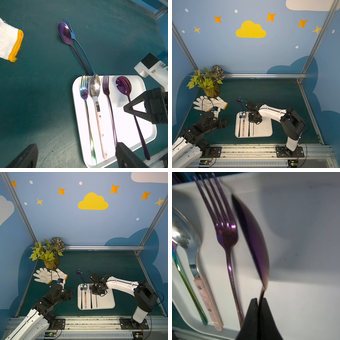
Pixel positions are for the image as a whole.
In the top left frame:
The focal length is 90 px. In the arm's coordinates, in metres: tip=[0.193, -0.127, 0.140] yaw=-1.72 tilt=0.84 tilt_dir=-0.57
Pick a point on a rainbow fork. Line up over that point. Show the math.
Rainbow fork: at (86, 104)
Where the gripper would land: (53, 127)
Error right in the picture ≈ 0.082 m
Error up in the picture ≈ 0.049 m
Picture right, in the arm's axes = (cos(yaw), sin(yaw)) = (cos(-1.72), sin(-1.72)) = (-0.149, -0.989)
Picture up, in the arm's axes = (-sin(yaw), cos(yaw)) = (0.989, -0.149)
Move = error right × picture right + error up × picture up = 0.082 × (-0.149, -0.989) + 0.049 × (0.989, -0.149) = (0.036, -0.088) m
New position = tip + move = (0.193, -0.127) + (0.036, -0.088) = (0.229, -0.215) m
Distance to move = √(0.036² + (-0.088)²) = 0.095 m
Lined up to begin with (within 0.02 m)? 0.095 ≥ 0.02, so no
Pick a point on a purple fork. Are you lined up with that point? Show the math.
Purple fork: at (108, 92)
Where the gripper would land: (53, 127)
Error right in the picture ≈ 0.161 m
Error up in the picture ≈ 0.086 m
Picture right, in the arm's axes = (cos(yaw), sin(yaw)) = (cos(-1.72), sin(-1.72)) = (-0.149, -0.989)
Picture up, in the arm's axes = (-sin(yaw), cos(yaw)) = (0.989, -0.149)
Move = error right × picture right + error up × picture up = 0.161 × (-0.149, -0.989) + 0.086 × (0.989, -0.149) = (0.061, -0.172) m
New position = tip + move = (0.193, -0.127) + (0.061, -0.172) = (0.254, -0.299) m
Distance to move = √(0.061² + (-0.172)²) = 0.182 m
Lined up (within 0.02 m)? 0.182 ≥ 0.02, so no
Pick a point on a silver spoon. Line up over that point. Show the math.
Silver spoon: at (95, 88)
Where the gripper would land: (53, 127)
Error right in the picture ≈ 0.104 m
Error up in the picture ≈ 0.088 m
Picture right, in the arm's axes = (cos(yaw), sin(yaw)) = (cos(-1.72), sin(-1.72)) = (-0.149, -0.989)
Picture up, in the arm's axes = (-sin(yaw), cos(yaw)) = (0.989, -0.149)
Move = error right × picture right + error up × picture up = 0.104 × (-0.149, -0.989) + 0.088 × (0.989, -0.149) = (0.072, -0.116) m
New position = tip + move = (0.193, -0.127) + (0.072, -0.116) = (0.265, -0.243) m
Distance to move = √(0.072² + (-0.116)²) = 0.137 m
Lined up to begin with (within 0.02 m)? 0.137 ≥ 0.02, so no
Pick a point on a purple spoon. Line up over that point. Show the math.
Purple spoon: at (123, 86)
Where the gripper would land: (53, 127)
Error right in the picture ≈ 0.203 m
Error up in the picture ≈ 0.105 m
Picture right, in the arm's axes = (cos(yaw), sin(yaw)) = (cos(-1.72), sin(-1.72)) = (-0.149, -0.989)
Picture up, in the arm's axes = (-sin(yaw), cos(yaw)) = (0.989, -0.149)
Move = error right × picture right + error up × picture up = 0.203 × (-0.149, -0.989) + 0.105 × (0.989, -0.149) = (0.074, -0.216) m
New position = tip + move = (0.193, -0.127) + (0.074, -0.216) = (0.267, -0.343) m
Distance to move = √(0.074² + (-0.216)²) = 0.228 m
Lined up to begin with (within 0.02 m)? 0.228 ≥ 0.02, so no
